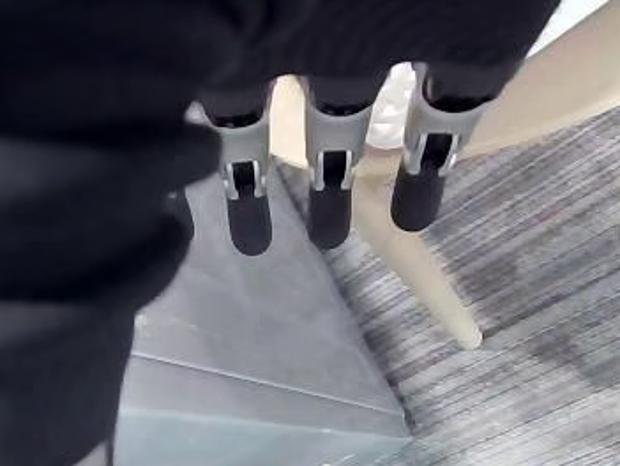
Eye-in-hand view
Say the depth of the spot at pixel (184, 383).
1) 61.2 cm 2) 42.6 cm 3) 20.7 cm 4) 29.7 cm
4
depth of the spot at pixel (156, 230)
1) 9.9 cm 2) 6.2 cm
2
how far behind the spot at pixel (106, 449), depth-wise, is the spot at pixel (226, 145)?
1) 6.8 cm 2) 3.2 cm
1
